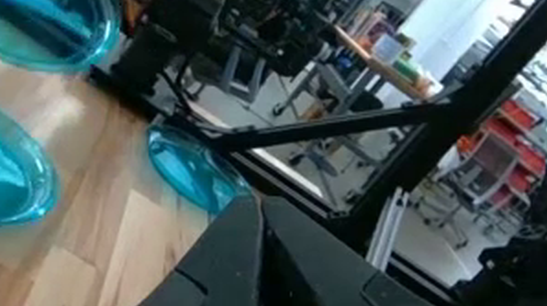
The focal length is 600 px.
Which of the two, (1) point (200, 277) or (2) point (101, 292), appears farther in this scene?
(2) point (101, 292)

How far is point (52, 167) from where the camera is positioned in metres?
0.479

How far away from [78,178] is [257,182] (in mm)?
334

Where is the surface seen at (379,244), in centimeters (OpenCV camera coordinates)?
(13.0, 11.5, 77.4)

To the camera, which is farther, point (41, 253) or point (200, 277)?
point (41, 253)

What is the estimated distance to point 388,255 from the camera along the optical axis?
30.25 inches

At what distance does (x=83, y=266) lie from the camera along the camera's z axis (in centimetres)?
41.6

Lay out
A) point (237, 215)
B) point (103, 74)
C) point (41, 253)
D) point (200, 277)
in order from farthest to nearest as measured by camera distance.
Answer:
point (103, 74)
point (41, 253)
point (237, 215)
point (200, 277)

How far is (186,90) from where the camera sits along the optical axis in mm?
780

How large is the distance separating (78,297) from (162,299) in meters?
0.348

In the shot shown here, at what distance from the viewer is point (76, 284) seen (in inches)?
15.48

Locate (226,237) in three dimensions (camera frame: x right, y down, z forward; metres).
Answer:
(-0.007, 0.012, 0.086)

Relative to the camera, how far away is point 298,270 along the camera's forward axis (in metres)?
0.078

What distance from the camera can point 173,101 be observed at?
30.29 inches

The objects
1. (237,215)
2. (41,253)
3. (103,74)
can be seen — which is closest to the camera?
(237,215)

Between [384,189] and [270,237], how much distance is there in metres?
0.752

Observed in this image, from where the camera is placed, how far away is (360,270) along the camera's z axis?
0.077m

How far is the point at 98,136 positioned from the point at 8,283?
0.271 metres

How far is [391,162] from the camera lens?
0.822 meters

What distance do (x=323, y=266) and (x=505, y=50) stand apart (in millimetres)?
752

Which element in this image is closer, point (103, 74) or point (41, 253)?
point (41, 253)

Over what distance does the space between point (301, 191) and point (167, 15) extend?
0.315 metres

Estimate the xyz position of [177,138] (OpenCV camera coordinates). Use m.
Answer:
(-0.121, -0.018, 0.729)
